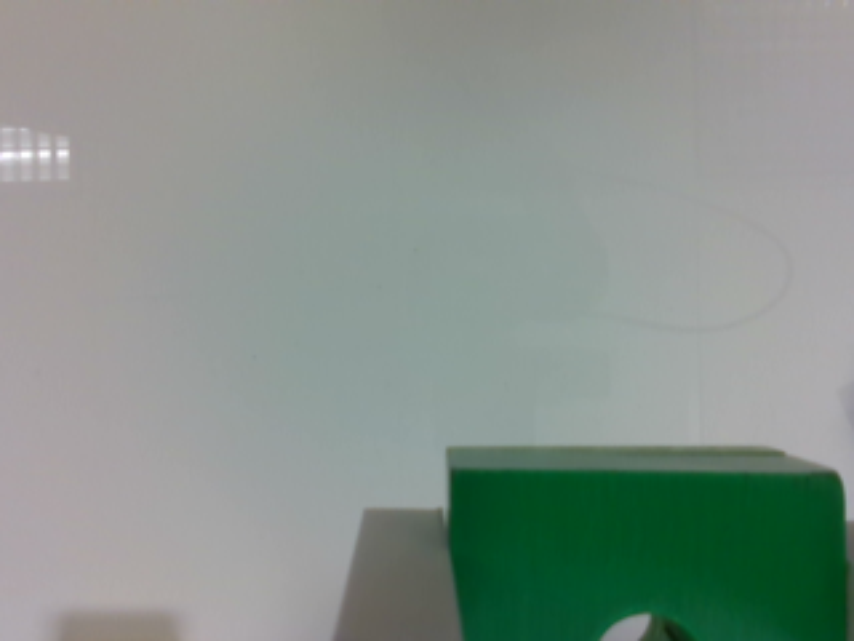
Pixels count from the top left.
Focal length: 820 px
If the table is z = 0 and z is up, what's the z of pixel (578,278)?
0.000 metres
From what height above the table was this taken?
0.313 metres
